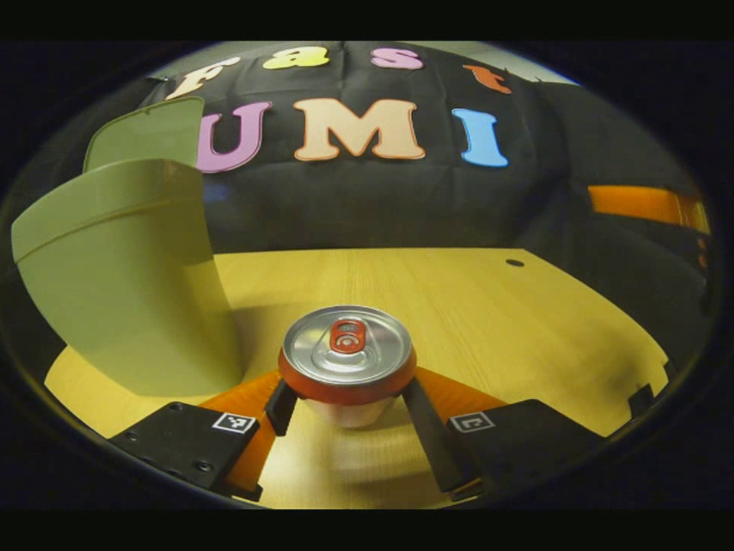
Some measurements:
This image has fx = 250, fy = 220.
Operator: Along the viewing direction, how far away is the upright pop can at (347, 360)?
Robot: 10.7 cm
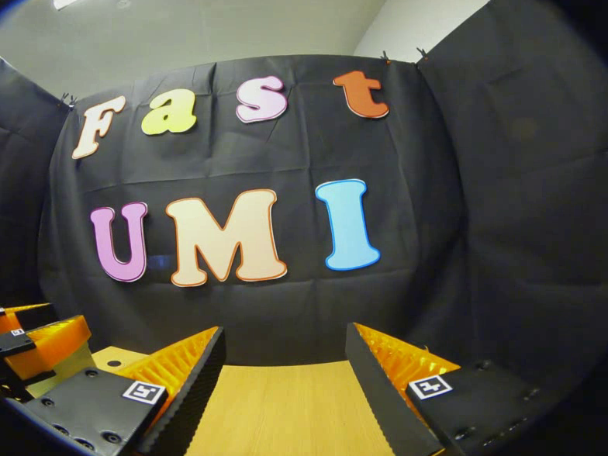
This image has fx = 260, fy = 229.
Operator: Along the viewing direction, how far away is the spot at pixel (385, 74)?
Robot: 84.0 cm
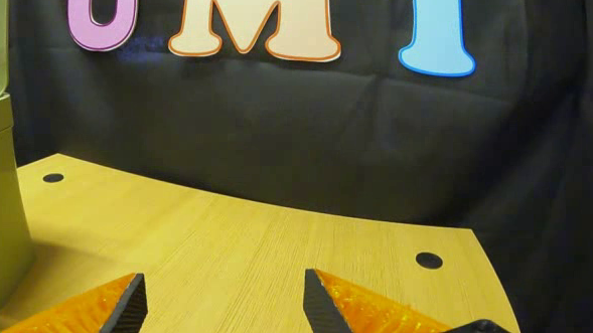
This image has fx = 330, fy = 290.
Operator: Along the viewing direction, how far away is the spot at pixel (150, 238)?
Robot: 50.9 cm
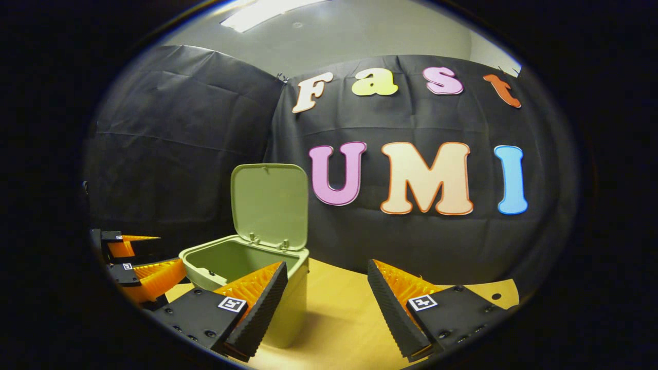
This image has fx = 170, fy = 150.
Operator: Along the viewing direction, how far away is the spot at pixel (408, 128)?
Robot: 55.1 cm
